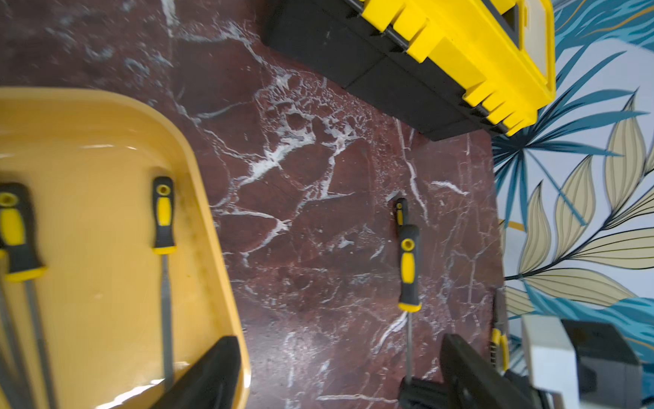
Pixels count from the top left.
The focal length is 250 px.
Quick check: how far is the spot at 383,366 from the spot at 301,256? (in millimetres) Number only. 203
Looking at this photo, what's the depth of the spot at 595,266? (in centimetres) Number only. 49.1
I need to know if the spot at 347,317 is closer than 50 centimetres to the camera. yes
